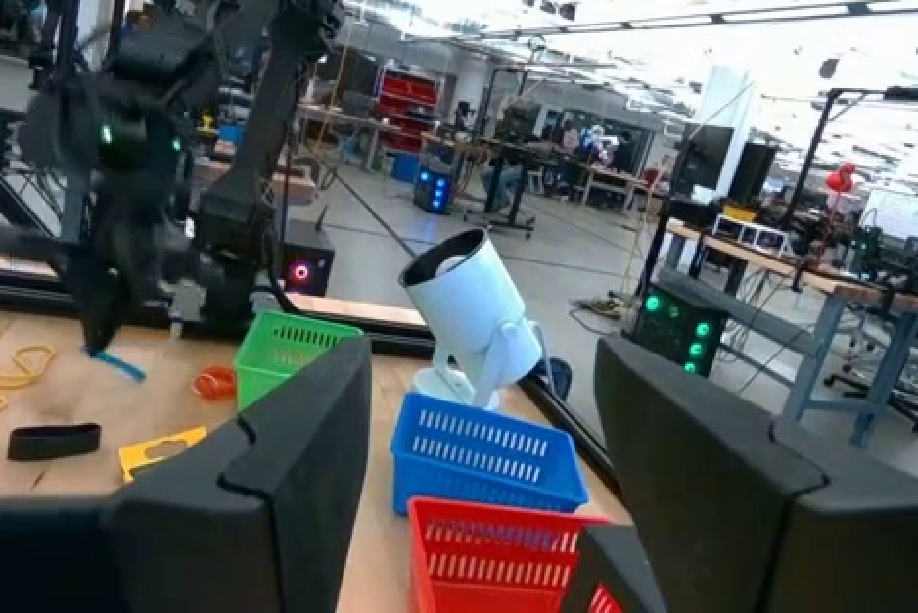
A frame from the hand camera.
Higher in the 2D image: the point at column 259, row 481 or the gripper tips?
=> In the 2D image, the gripper tips appear higher than the point at column 259, row 481.
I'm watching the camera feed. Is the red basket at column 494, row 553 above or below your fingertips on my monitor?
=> The red basket at column 494, row 553 appears below the fingertips in the frame.
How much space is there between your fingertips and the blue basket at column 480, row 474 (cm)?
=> The fingertips are 41.9 centimeters from the blue basket at column 480, row 474.
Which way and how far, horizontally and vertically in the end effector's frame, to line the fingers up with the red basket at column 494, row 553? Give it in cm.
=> In the gripper's frame, pointing the fingers straight at the red basket at column 494, row 553 calls for a shift of 3.2 centimeters to the right and 28.7 centimeters down.
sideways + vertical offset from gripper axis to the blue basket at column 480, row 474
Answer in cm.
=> Aligning the claw with the blue basket at column 480, row 474 in the tool frame takes 2.7 centimeters to the right and 28.0 centimeters down.
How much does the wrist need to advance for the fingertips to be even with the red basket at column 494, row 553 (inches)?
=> About 9.4 inches, forward only.
